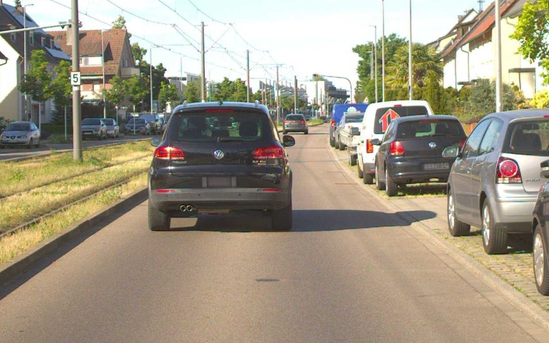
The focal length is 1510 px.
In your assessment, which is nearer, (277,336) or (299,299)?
(277,336)

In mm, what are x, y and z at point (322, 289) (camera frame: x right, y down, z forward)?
(411, 999, 12957)

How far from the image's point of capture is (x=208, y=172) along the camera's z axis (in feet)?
59.8

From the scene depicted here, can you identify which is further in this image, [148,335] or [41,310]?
[41,310]

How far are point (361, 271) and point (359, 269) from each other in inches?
9.7

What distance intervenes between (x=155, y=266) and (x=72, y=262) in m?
0.98

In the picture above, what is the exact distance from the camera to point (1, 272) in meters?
13.3

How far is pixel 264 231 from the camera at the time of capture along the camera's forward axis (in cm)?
1899

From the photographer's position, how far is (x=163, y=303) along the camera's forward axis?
11974 mm

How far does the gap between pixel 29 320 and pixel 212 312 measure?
4.51 feet

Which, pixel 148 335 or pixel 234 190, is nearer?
pixel 148 335

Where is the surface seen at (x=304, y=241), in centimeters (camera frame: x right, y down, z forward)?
(36, 81, 1769)

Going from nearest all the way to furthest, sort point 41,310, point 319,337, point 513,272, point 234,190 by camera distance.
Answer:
1. point 319,337
2. point 41,310
3. point 513,272
4. point 234,190

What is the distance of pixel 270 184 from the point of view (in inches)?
728

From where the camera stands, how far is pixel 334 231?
19036mm

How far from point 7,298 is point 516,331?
4.33 meters

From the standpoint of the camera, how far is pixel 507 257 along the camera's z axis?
1517 centimetres

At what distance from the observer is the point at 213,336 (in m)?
10.4

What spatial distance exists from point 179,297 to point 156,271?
2035mm

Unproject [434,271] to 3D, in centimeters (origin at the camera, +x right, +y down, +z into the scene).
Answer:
(150, 93, 1429)

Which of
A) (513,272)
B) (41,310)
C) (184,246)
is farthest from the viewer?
(184,246)

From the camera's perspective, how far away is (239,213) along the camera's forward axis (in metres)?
18.9

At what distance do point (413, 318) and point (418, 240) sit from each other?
6413 millimetres
